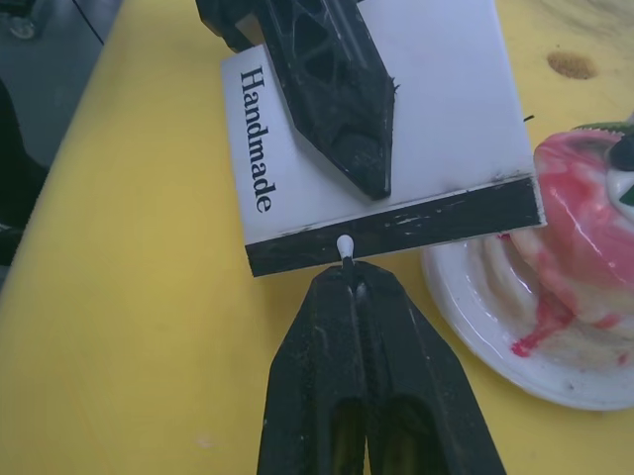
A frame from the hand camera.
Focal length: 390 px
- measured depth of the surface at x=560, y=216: 5 inches
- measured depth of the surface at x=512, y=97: 4 inches
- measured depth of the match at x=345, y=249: 4 inches
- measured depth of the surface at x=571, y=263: 5 inches
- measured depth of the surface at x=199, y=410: 5 inches
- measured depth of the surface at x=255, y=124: 5 inches
